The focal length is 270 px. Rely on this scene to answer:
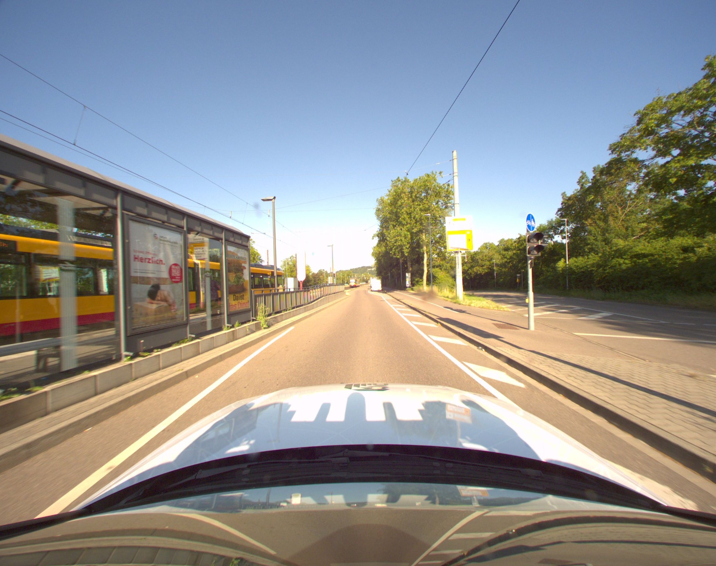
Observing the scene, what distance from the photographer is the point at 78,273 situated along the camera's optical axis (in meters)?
3.43

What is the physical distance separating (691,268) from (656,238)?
12.8 m

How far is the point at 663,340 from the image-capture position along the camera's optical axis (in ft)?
22.4

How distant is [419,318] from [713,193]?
15.7 m

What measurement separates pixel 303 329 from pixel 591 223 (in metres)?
39.2

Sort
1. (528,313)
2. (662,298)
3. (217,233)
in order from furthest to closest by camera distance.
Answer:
(662,298)
(528,313)
(217,233)

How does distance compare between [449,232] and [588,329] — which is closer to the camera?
[588,329]

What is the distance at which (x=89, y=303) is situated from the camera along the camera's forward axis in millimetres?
9261

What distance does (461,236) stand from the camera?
20.7m

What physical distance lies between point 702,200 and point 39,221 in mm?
25308

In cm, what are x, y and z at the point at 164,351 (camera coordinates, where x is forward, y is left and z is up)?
(459, 340, -119)

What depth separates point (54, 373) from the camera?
3476 mm

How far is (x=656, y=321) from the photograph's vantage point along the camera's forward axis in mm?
9896

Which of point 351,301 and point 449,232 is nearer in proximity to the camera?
point 449,232

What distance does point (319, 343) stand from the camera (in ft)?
23.2

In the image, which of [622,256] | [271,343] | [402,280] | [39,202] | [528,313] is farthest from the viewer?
[402,280]

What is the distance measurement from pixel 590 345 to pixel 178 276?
9.24 metres

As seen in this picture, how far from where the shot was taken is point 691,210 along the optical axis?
543 inches

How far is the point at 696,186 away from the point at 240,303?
2131 centimetres

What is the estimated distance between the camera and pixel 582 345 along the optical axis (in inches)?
250

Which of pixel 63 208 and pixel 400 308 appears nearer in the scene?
pixel 63 208

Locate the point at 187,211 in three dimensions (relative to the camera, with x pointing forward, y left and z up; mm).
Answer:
(5826, 3814, 1507)

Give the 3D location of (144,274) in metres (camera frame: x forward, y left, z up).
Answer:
(4.45, 3.63, 0.11)
